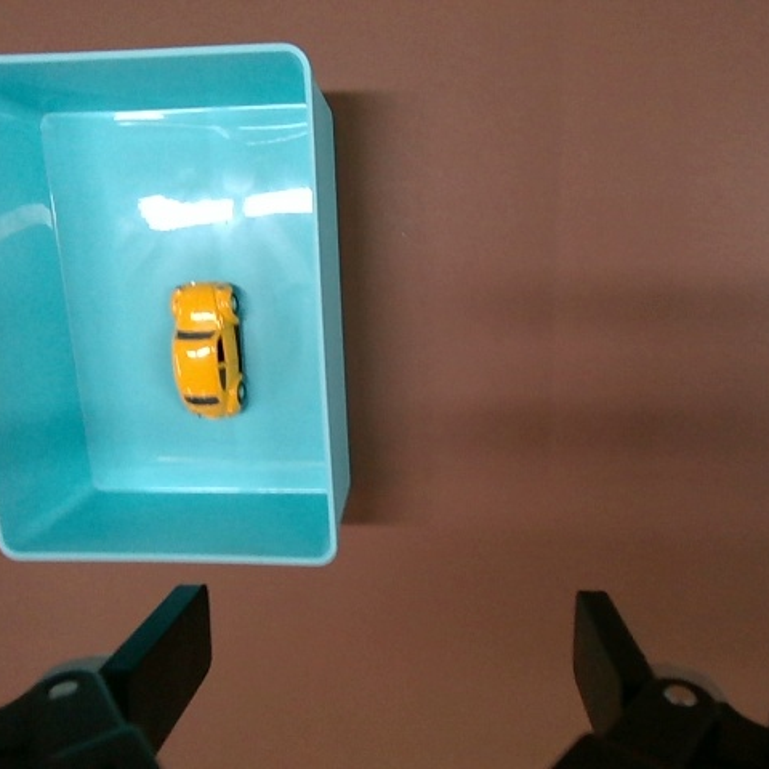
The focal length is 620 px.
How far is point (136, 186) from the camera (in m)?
0.467
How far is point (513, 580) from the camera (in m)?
0.523
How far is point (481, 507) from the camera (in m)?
0.510
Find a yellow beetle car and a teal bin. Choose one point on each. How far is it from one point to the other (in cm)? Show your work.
Yellow beetle car: pixel (205, 308), depth ~ 46.2 cm
Teal bin: pixel (104, 180), depth ~ 46.7 cm
Gap across the image ~ 12.6 cm
Depth gap = 46.7 - 46.2 = 0.5 cm
Straight-line distance = sqrt(gap across the image**2 + depth gap**2) = sqrt(12.6**2 + 0.5**2) = 12.6 cm
